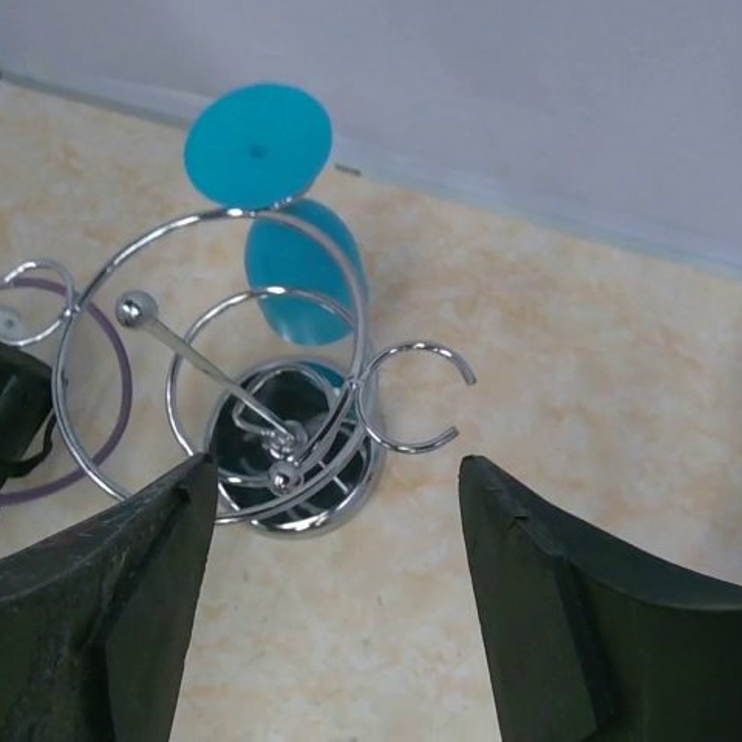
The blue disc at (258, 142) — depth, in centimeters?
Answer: ~29.9 centimeters
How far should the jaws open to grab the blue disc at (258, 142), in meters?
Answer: ~0.072 meters
